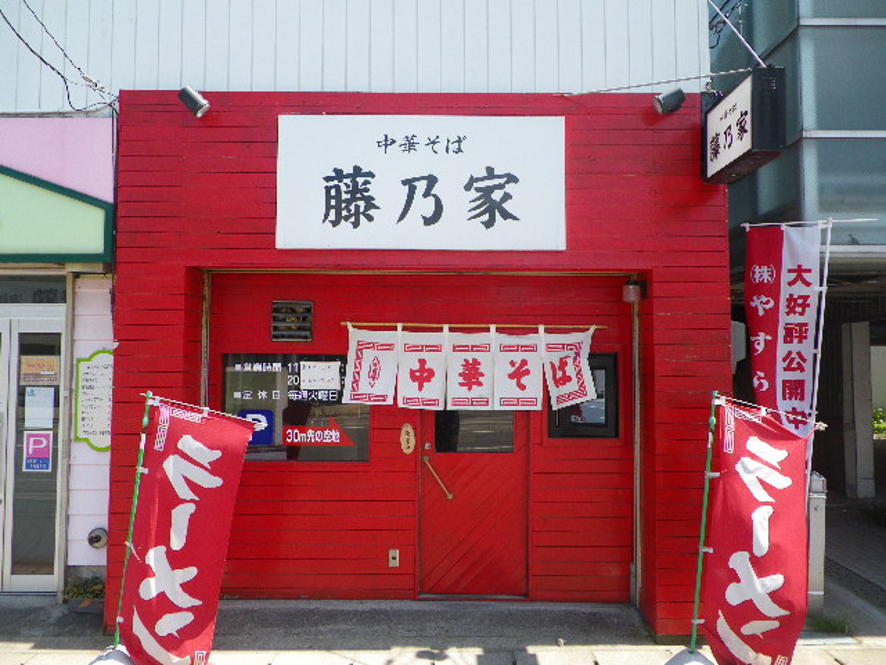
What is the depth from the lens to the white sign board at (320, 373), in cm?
507.1
